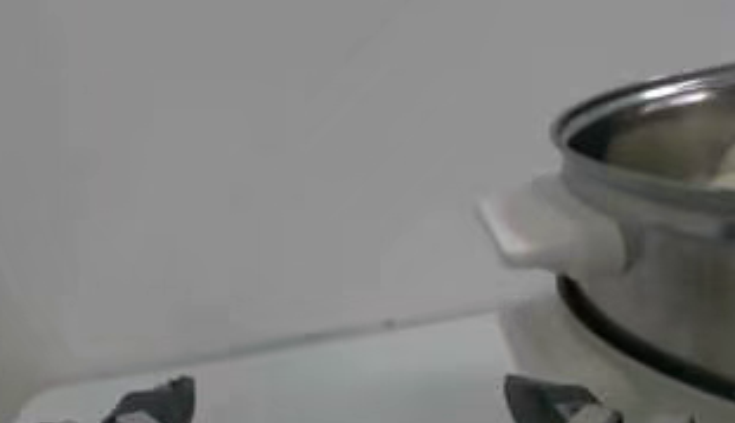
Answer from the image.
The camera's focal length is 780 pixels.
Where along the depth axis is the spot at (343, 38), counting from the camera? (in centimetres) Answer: about 63.1cm
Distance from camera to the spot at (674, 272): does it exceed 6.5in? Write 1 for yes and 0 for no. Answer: 1
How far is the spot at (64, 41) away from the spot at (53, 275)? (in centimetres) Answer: about 19.9cm
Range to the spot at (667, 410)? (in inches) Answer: about 11.5in
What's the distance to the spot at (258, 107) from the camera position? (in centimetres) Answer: about 63.7cm
